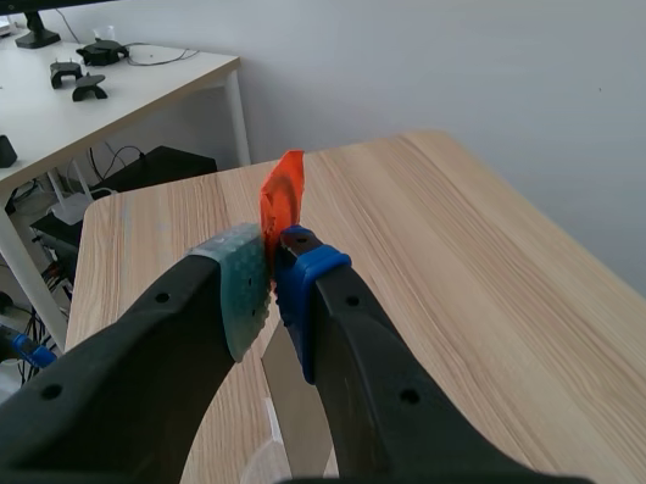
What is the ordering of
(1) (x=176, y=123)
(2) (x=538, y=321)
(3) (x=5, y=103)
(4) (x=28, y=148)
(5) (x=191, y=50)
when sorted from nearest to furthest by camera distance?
(2) (x=538, y=321)
(4) (x=28, y=148)
(3) (x=5, y=103)
(5) (x=191, y=50)
(1) (x=176, y=123)

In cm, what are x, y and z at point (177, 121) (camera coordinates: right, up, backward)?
(-44.9, 37.3, -145.6)

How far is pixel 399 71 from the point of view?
3.410 ft

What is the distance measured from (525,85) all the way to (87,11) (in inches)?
51.24

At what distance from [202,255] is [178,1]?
1.355m

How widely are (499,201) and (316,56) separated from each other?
0.654 meters

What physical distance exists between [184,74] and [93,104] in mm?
230

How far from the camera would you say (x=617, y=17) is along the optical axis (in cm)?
77.3

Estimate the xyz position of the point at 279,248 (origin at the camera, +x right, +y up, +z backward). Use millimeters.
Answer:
(-11, -1, -118)

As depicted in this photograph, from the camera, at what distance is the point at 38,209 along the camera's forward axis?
7.067 ft

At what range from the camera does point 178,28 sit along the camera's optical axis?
51.00 inches

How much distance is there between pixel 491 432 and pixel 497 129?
74.1 cm

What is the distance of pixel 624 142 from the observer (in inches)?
34.37

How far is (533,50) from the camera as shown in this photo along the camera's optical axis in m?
0.870

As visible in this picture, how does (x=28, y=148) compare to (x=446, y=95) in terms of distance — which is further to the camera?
(x=446, y=95)

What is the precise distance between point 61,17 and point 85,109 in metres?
0.708

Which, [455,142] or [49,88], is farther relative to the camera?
[49,88]

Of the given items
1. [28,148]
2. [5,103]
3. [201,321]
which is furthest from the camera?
[5,103]

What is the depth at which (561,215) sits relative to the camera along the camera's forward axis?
102.2 cm

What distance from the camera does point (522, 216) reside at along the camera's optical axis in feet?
2.100

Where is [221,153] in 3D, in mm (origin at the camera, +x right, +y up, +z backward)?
(-312, 273, -1454)

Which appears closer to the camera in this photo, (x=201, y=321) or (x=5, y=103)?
(x=201, y=321)

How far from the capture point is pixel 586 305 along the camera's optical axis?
1.681ft
